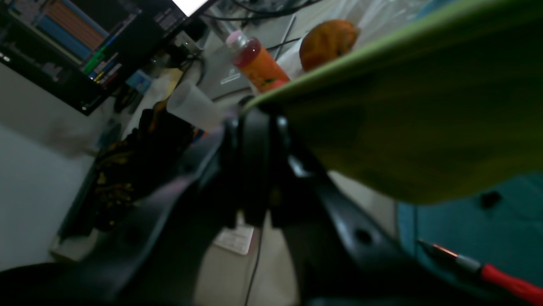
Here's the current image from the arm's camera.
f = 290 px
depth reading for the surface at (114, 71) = 720 millimetres.
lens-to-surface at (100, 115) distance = 1302 millimetres.
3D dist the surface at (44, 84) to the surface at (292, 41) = 670 millimetres.
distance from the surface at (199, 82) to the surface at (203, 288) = 609 millimetres.
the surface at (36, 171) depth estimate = 1140 millimetres.
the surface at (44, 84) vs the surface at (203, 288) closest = The surface at (203, 288).
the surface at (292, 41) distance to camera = 686 millimetres.
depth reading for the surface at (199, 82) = 893 millimetres.
